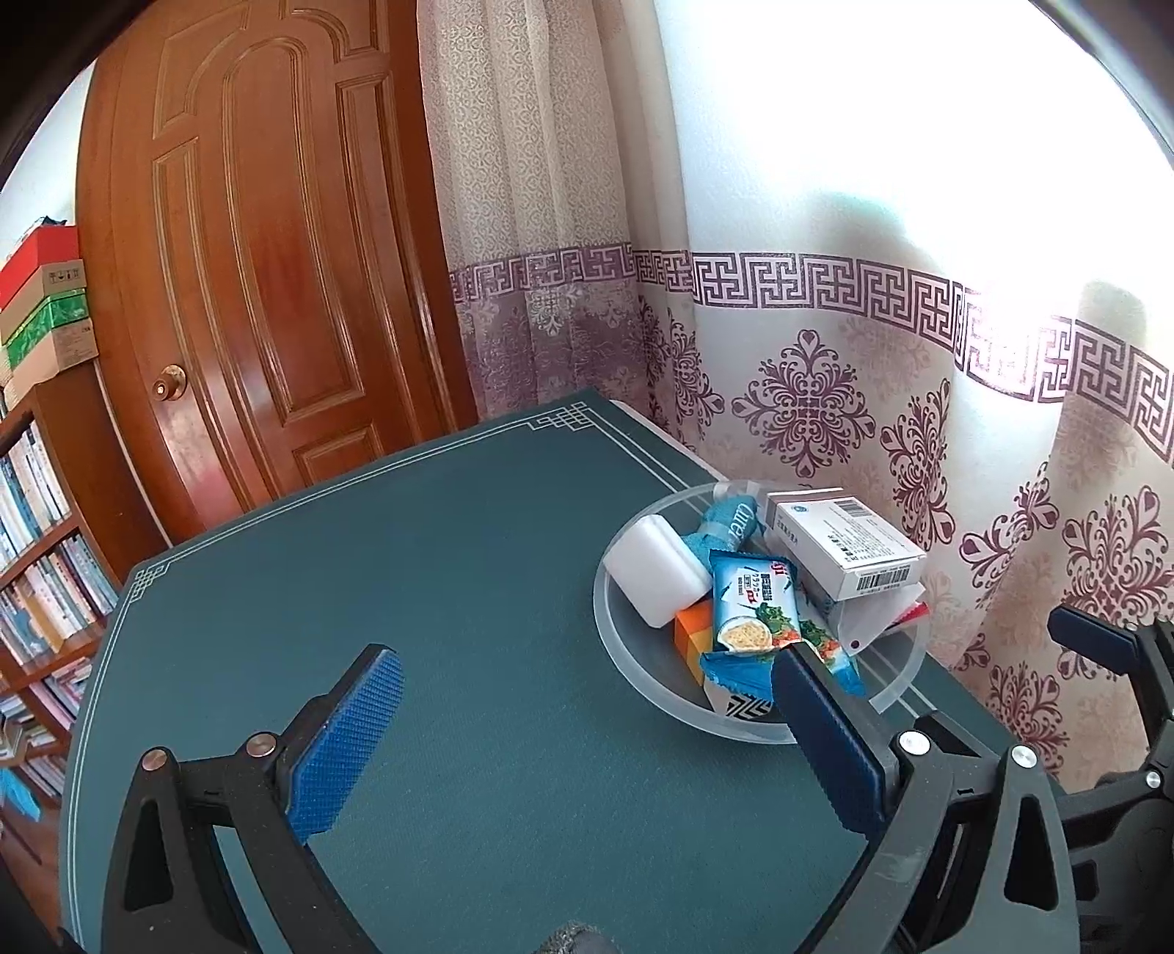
Input: Quick one: is the white case under 2.4 cm wide? True or false?
Output: False
Input: How far would I have to move to get from the teal table mat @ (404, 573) to the wooden door @ (279, 279) in a straight line in cm? No need to be exact. Just the number.
Output: 70
Input: I want to know how far the white case is from the camera. Answer in cm. No need to be exact. Just the number.
Output: 27
Input: For the teal table mat and the white barcode box, which is farther from the camera?
Output: teal table mat
